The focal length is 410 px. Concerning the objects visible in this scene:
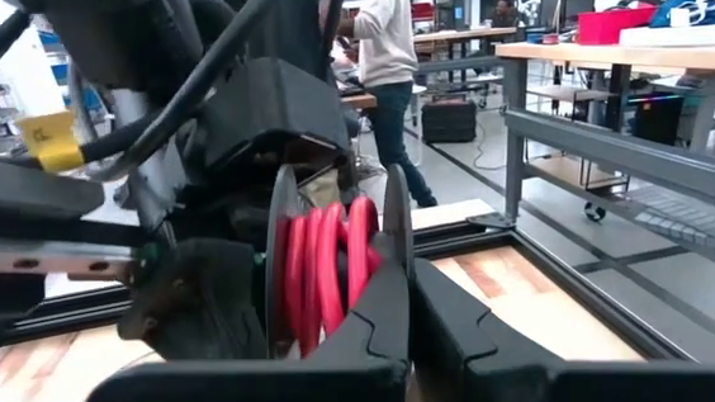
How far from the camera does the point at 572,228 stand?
2.244 metres

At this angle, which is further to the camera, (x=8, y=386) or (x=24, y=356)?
(x=24, y=356)

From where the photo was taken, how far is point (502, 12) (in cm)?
480.2

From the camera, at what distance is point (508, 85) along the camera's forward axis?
1934 mm

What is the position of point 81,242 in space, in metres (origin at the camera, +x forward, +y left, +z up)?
(0.140, 0.094, -0.014)

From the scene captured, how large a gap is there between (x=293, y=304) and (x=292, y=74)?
0.094m

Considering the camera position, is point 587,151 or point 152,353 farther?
point 587,151

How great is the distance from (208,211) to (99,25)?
8.2cm

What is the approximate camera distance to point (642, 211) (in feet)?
4.478

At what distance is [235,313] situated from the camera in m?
0.152

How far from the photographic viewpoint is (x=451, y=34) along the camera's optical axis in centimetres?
474.2

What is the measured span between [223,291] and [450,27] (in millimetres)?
5540

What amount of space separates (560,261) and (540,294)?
2.58 inches

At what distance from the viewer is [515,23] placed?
480.0 cm

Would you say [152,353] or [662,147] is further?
[662,147]

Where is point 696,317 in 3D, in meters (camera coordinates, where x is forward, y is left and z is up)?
(1.497, -1.283, -0.441)

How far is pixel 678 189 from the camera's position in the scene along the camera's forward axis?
1.156m
